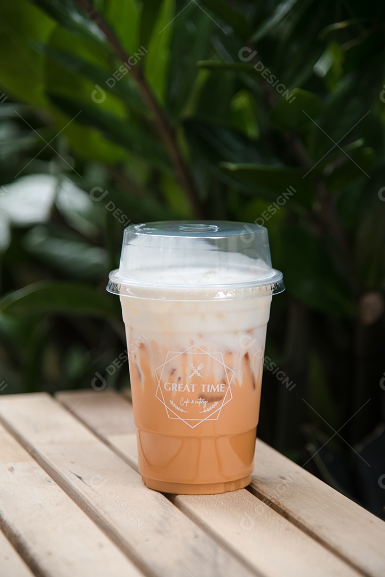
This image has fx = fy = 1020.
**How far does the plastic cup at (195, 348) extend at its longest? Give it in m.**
0.148 m

